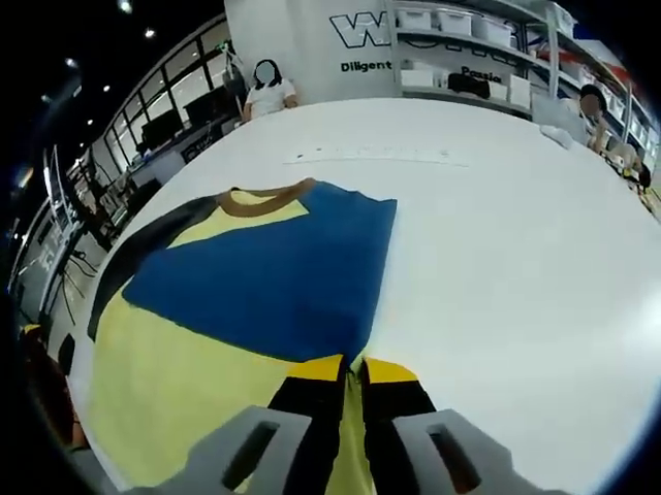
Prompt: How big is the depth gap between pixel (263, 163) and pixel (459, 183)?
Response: ~12cm

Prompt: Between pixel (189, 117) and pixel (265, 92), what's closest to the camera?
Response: pixel (265, 92)

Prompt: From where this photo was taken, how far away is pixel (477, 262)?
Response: ~15cm

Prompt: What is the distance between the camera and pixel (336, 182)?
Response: ~25cm

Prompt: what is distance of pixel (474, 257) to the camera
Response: ~16cm

